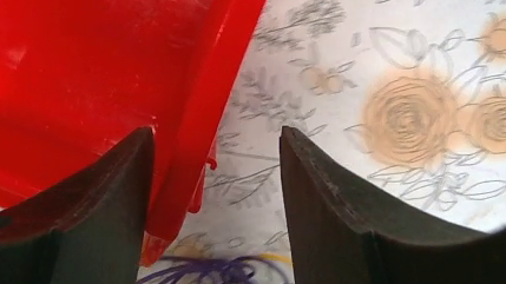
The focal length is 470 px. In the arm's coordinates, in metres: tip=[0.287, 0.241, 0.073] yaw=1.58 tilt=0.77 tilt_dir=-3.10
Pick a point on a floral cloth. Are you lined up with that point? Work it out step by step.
Floral cloth: at (426, 41)
Where the gripper would land if it went straight down: (216, 139)
Gap right in the image ≈ 0.089 m
Gap up in the image ≈ 0.030 m
Image right, in the arm's axes = (cos(yaw), sin(yaw)) = (cos(1.58), sin(1.58)) = (-0.009, 1.000)
Image up, in the arm's axes = (-sin(yaw), cos(yaw)) = (-1.000, -0.009)
Move = gap right · image right + gap up · image up = 0.089 · (-0.009, 1.000) + 0.030 · (-1.000, -0.009) = (-0.031, 0.089) m
Target = tip + move = (0.287, 0.241) + (-0.031, 0.089) = (0.256, 0.330) m
Length of the move = √((-0.031)² + 0.089²) = 0.094 m
Lined up (within 0.02 m)? 0.094 ≥ 0.02, so no
